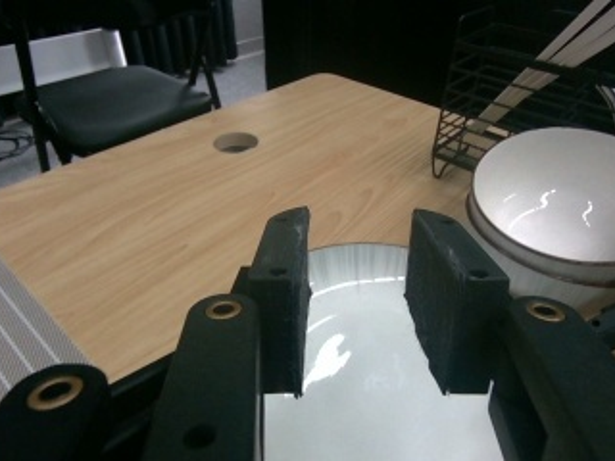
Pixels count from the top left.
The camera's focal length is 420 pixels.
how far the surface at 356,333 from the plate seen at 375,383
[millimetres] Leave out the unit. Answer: 34
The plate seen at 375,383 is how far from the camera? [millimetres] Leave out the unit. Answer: 232
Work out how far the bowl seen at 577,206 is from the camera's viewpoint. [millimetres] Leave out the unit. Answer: 257
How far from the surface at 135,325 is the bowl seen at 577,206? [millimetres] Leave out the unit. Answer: 293
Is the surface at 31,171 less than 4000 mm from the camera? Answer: Yep.
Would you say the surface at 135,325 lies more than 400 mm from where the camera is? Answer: Nope.
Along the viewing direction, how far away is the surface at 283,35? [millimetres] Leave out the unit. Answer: 1422
